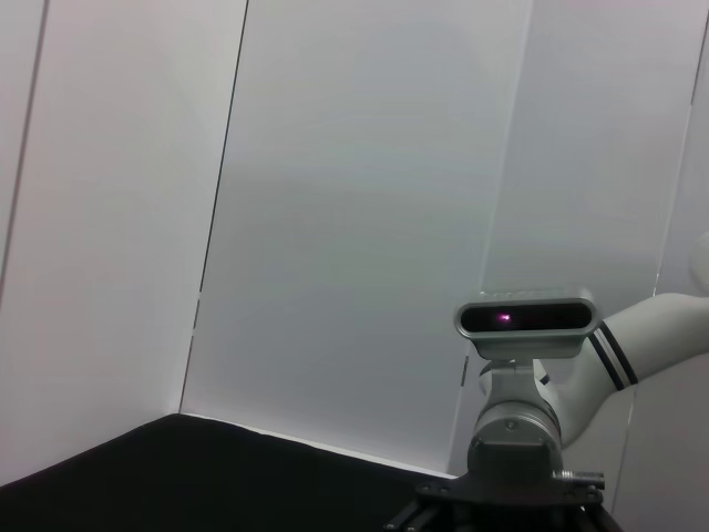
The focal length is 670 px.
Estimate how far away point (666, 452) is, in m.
1.205
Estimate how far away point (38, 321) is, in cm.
64.0
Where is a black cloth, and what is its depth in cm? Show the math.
Position in the image: (183, 471)
Endpoints: (39, 473), (411, 473)
Size in pixels = 411 − 39 = 372 px
True size ≈ 42.0 cm
Depth = focal length × true size / size in pixels = 670 × 42.0 / 372 = 75.6 cm
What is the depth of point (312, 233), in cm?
91.8
